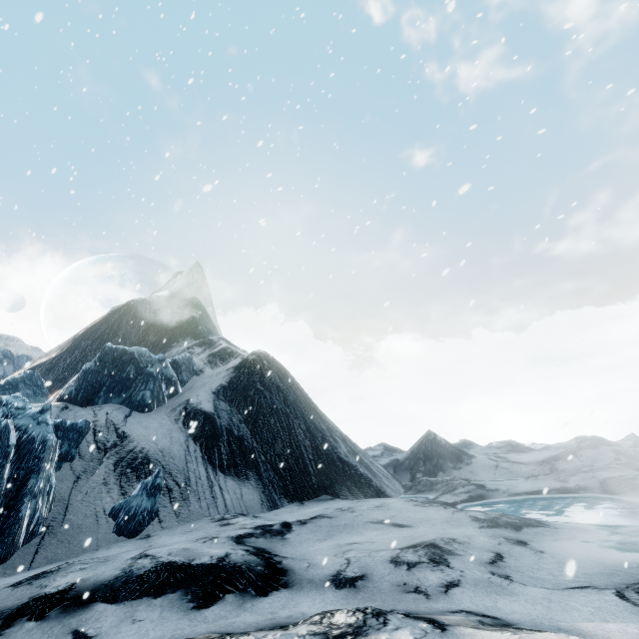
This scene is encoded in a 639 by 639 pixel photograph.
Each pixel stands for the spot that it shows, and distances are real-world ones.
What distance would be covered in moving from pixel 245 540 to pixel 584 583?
23.6ft

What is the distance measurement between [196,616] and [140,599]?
123 cm

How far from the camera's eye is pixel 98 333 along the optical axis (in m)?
35.1

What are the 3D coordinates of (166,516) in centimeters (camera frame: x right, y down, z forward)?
(-558, 718, 1164)

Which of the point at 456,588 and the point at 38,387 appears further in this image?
the point at 38,387

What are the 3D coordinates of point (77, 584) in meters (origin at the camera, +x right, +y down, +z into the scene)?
(-4.52, 4.95, 5.97)

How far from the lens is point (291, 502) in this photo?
50.0 feet

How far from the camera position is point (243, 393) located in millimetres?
20609

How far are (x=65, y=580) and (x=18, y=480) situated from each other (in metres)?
6.62

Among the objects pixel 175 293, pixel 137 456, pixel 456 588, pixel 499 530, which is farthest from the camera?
pixel 175 293

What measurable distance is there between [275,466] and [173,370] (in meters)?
9.88

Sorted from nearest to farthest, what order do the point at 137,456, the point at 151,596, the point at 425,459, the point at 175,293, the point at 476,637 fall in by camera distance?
the point at 476,637 < the point at 151,596 < the point at 137,456 < the point at 425,459 < the point at 175,293

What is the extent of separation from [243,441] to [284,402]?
4.33 m

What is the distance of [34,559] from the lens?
9.22m

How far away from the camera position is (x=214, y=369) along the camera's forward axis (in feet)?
85.7

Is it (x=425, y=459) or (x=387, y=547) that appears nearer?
(x=387, y=547)

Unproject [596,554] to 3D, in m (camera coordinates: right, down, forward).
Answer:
(5.71, 4.84, 6.58)

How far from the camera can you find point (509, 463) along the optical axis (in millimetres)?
24453

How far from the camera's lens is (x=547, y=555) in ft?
21.5

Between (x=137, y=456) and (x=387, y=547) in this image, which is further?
(x=137, y=456)

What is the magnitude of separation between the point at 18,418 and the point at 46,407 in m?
0.96

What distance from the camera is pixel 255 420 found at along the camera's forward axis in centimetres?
1889

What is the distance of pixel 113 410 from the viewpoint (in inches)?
673
